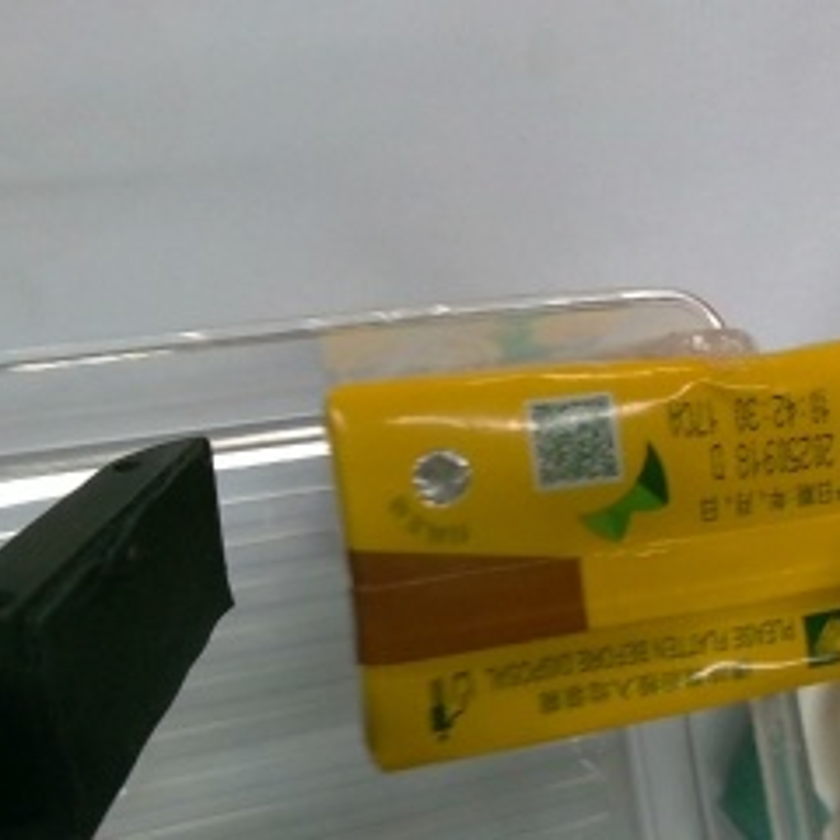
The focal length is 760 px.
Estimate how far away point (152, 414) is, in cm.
18.1
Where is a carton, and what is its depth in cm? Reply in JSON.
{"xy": [614, 565], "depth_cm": 9.9}
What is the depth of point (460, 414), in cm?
9.6
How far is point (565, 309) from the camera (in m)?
0.206
